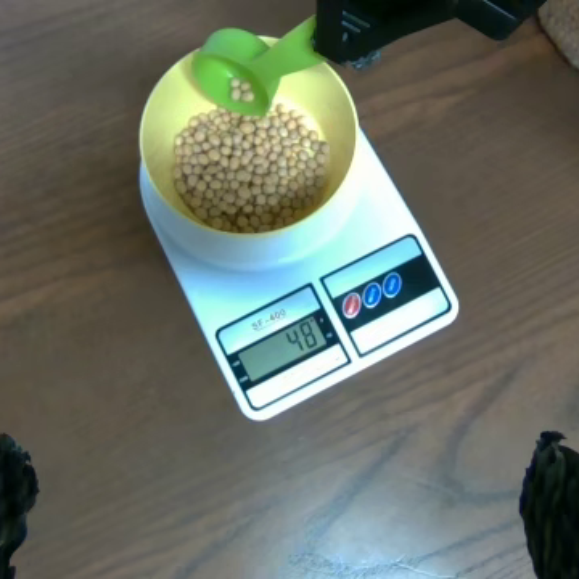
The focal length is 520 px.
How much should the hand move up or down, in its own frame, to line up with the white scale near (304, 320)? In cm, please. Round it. Shift 9 cm down.
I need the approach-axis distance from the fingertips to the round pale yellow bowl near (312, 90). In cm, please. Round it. Looks like 26 cm.
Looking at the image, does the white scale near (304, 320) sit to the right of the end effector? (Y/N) Y
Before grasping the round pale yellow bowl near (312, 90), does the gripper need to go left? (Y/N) N
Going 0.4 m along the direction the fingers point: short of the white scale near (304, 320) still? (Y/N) N
